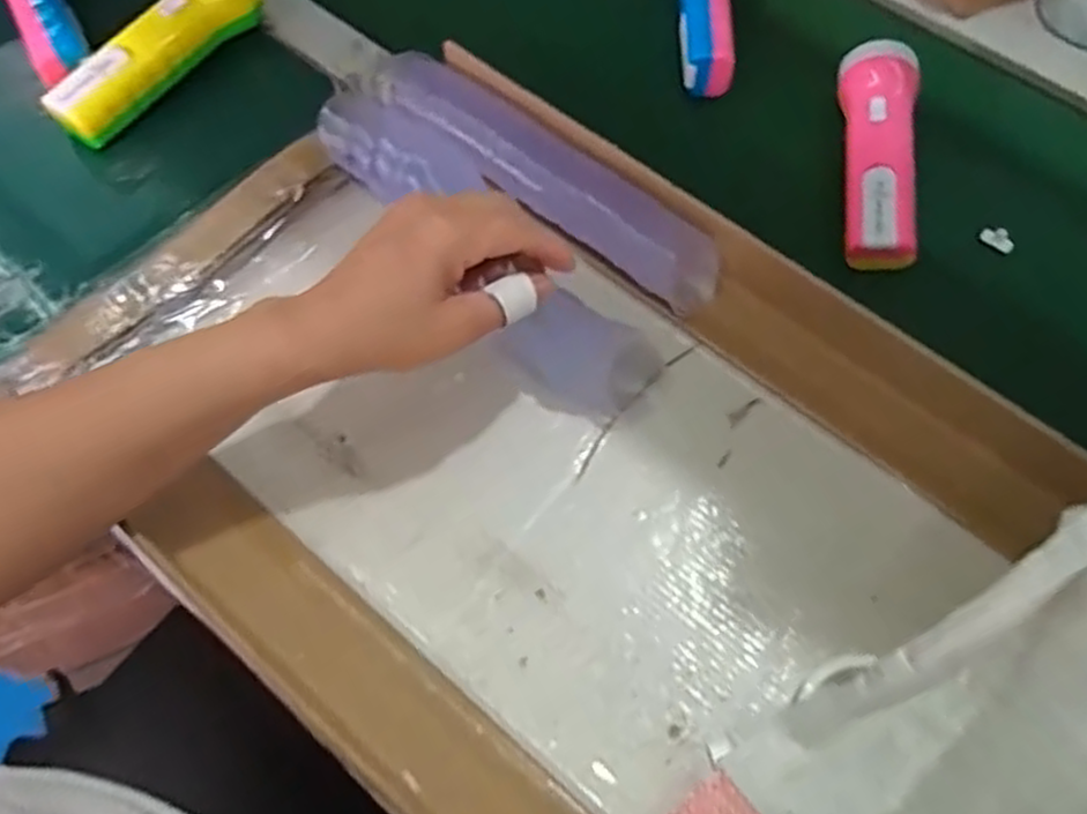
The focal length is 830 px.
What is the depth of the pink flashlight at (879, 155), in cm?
54.9
